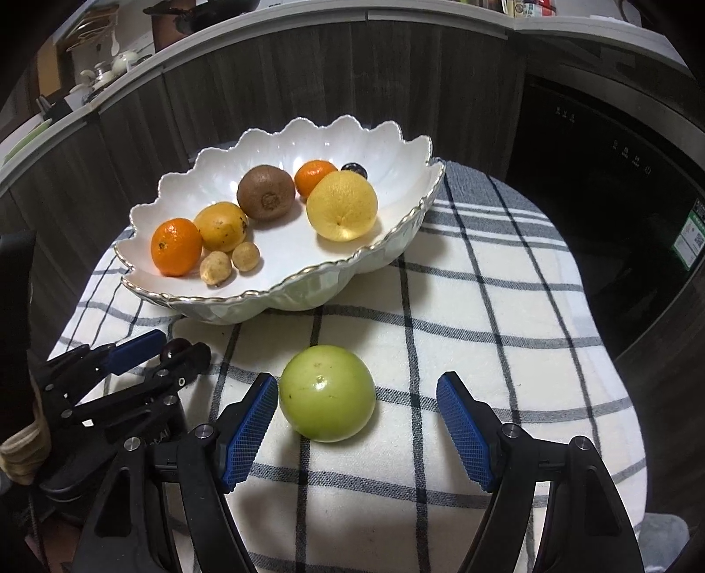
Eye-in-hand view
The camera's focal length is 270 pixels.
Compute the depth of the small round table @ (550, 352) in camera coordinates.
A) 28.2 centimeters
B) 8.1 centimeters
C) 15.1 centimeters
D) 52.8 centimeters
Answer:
C)
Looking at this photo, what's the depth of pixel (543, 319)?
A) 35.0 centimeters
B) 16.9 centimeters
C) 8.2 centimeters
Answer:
B)
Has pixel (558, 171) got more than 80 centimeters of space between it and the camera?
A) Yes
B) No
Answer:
B)
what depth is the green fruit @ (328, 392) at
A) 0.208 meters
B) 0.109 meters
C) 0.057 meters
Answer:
B)
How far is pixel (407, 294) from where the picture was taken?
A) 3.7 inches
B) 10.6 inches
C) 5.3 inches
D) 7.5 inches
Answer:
D)
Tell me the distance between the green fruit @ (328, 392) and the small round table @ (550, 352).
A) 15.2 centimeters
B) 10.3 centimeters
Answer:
A)
